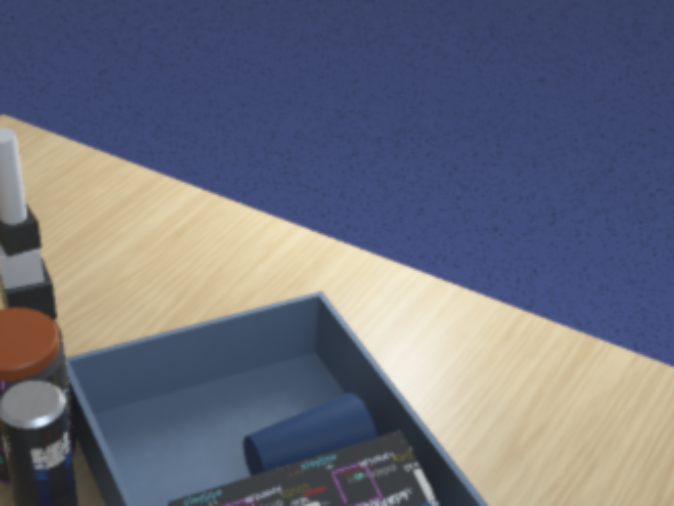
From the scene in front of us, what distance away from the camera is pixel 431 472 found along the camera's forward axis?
95.4 cm

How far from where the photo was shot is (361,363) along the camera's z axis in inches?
40.74

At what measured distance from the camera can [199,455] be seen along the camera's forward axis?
100.8 cm

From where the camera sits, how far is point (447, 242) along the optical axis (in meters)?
2.738

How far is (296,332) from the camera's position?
3.623 ft

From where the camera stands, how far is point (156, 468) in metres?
0.992

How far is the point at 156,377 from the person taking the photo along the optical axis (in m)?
1.053

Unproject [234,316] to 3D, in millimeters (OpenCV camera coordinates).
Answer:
(-96, 59, 1057)

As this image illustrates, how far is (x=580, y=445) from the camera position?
1.055m

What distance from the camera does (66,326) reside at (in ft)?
3.758
